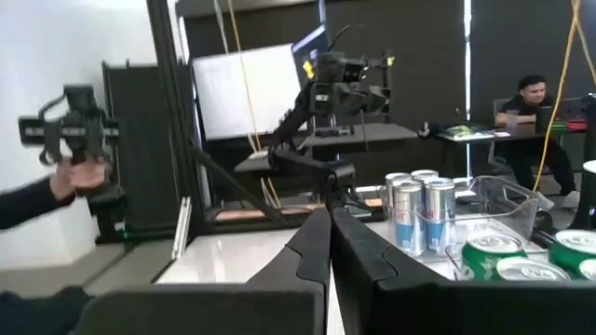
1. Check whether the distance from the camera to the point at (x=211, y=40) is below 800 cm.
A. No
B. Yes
B
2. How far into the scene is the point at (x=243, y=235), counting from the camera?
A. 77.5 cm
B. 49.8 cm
A
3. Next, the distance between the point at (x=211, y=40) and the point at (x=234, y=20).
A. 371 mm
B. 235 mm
A
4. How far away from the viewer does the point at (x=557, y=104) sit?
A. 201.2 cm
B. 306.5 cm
B
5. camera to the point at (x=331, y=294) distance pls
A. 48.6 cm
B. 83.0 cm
A
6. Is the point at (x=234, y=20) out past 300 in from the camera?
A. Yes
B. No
B
